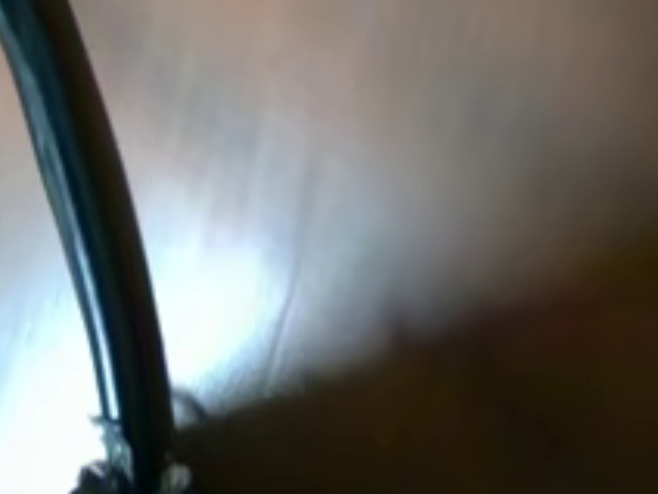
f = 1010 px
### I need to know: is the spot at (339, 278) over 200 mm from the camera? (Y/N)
N.

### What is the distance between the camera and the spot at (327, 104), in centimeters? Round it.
8

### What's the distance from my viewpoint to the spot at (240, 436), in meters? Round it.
0.09

